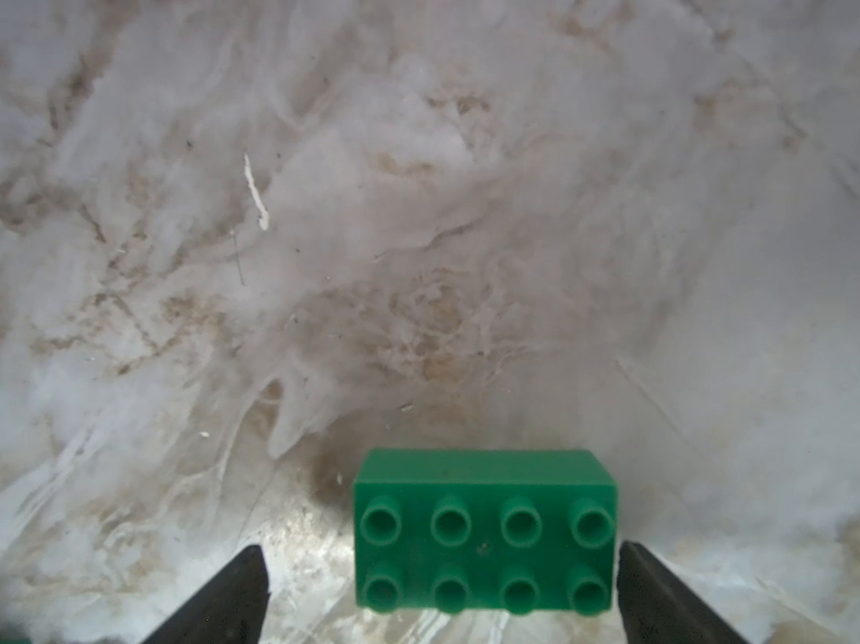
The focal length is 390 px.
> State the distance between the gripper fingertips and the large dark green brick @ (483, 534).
The gap from the gripper tips to the large dark green brick @ (483, 534) is around 1.4 centimeters.
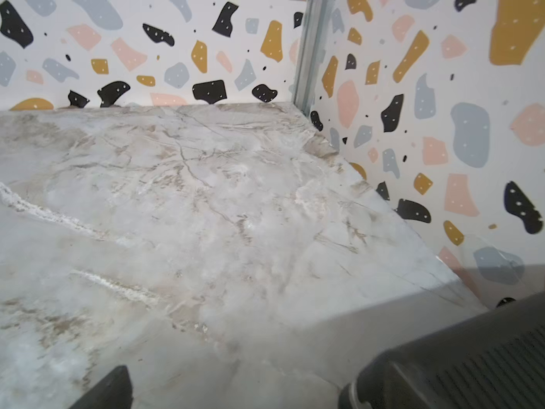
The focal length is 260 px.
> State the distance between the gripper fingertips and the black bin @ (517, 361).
The gap from the gripper tips to the black bin @ (517, 361) is around 10.6 centimeters.
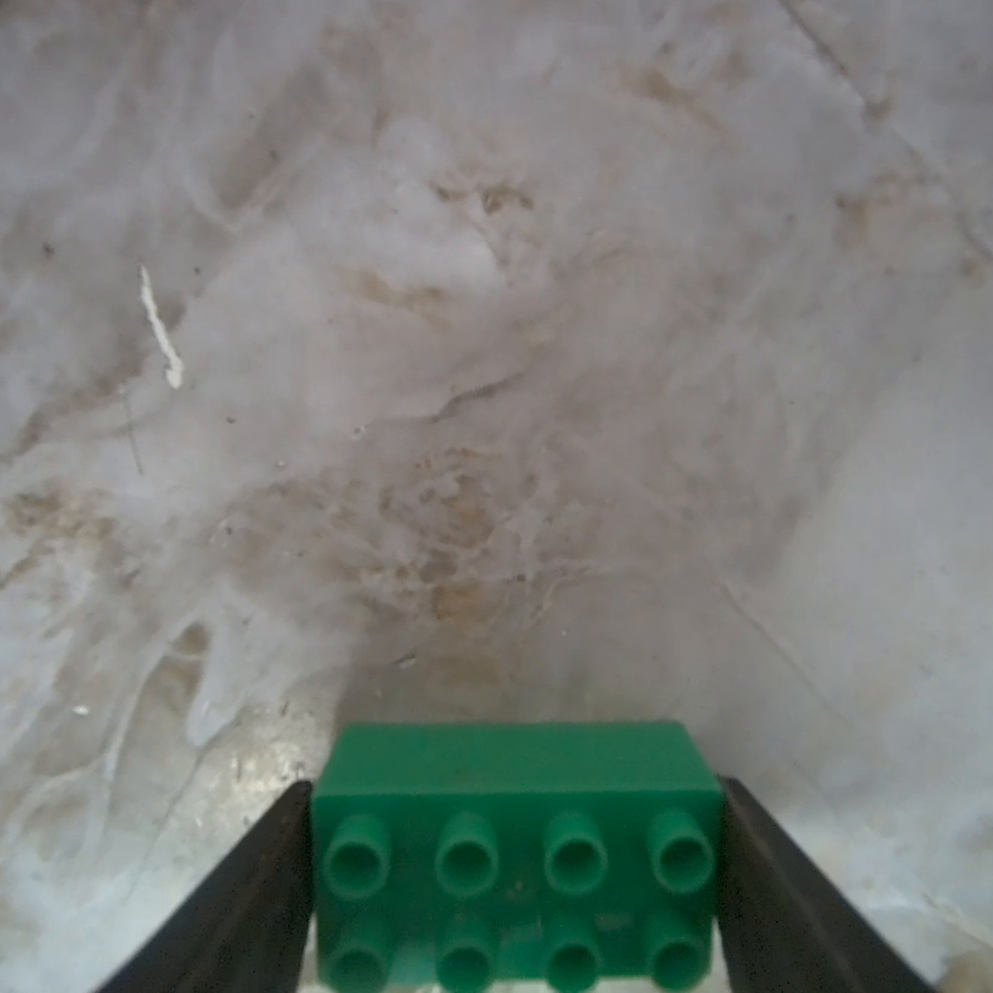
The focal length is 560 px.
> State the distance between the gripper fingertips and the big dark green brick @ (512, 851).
The gap from the gripper tips to the big dark green brick @ (512, 851) is around 1.1 centimeters.
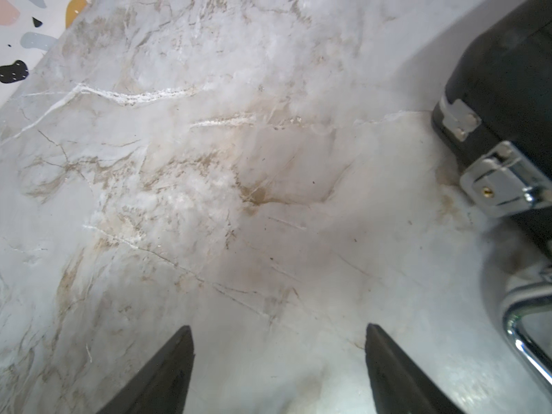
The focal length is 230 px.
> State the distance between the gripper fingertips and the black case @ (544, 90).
The gap from the gripper tips to the black case @ (544, 90) is around 12.5 centimeters.
